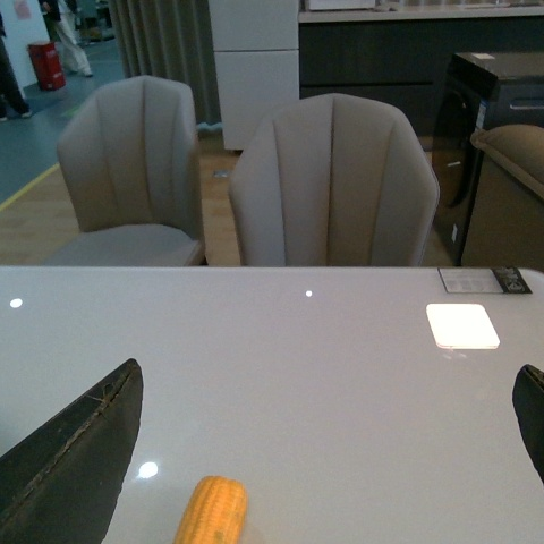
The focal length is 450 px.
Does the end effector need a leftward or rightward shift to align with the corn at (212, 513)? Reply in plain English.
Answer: To bring the tool in line with the corn at (212, 513), nudge it left.
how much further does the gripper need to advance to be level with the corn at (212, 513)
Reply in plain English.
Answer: In the gripper's forward direction, the gap from the tips to the corn at (212, 513) measures 14.2 centimeters.
